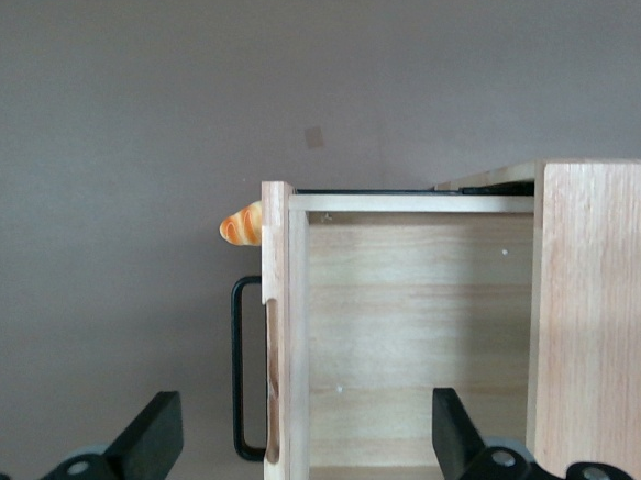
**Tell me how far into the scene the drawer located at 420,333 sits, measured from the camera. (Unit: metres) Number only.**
0.421

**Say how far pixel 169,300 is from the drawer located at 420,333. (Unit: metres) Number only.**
0.386

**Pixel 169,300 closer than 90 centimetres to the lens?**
Yes.

